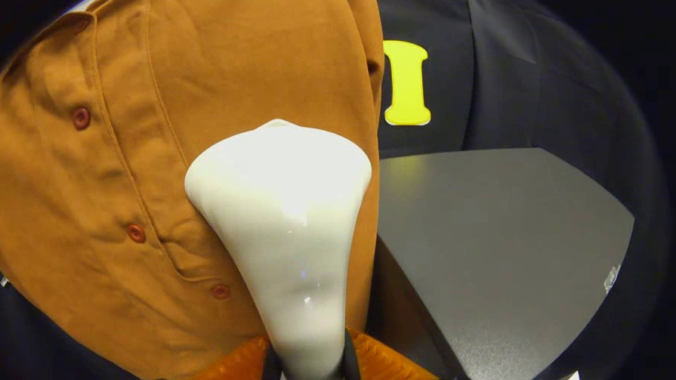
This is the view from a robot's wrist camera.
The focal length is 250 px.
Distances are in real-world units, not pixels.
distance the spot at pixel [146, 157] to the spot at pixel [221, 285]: 11.0 centimetres
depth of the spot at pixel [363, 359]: 9.1 centimetres
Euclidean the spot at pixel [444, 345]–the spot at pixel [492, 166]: 30.5 centimetres
